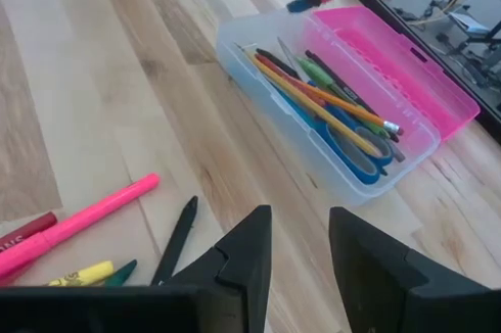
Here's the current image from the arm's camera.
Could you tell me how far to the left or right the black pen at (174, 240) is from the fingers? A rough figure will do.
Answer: left by 0.07 meters
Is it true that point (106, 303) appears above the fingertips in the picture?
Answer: no
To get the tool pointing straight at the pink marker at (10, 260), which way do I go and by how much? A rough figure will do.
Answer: left by 0.15 meters; down by 0.05 meters
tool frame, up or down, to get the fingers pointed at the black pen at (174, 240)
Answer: down
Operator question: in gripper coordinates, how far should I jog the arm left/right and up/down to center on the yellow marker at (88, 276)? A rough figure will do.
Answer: left by 0.11 meters; down by 0.07 meters
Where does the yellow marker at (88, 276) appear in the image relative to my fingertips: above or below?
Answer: below
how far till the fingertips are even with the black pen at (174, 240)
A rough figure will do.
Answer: 0.08 meters
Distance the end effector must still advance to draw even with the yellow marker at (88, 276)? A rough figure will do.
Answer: 0.05 meters
